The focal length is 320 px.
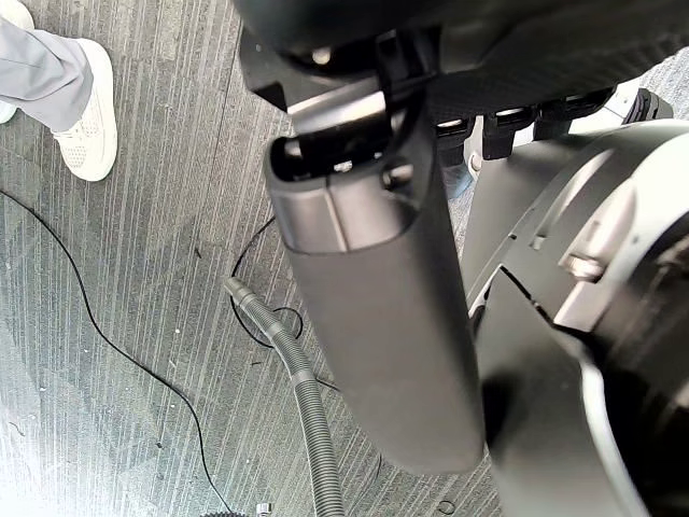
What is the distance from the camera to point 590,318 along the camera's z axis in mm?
68

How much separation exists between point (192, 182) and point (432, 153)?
2.269 feet

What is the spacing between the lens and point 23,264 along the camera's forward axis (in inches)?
31.99

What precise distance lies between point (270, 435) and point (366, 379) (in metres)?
0.868

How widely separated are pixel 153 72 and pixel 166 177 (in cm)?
18.6

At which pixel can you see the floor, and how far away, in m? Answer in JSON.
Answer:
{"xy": [129, 322], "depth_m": 0.744}

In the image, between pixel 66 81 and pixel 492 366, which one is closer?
pixel 492 366

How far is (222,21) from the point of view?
57.3 centimetres

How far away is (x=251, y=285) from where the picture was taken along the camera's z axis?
69.3cm

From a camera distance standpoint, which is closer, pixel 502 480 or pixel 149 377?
pixel 502 480

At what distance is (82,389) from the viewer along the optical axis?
2.977ft

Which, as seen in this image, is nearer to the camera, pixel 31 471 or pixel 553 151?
pixel 553 151

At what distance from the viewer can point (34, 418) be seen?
97.6 cm

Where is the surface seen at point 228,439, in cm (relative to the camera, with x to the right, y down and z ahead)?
(-30.6, 44.1, 80.9)

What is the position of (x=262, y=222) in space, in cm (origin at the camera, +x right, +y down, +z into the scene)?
(-18.0, -8.1, 65.3)

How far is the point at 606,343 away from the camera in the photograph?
0.214ft

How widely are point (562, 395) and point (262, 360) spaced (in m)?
0.749

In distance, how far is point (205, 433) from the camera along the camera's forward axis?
80.5cm
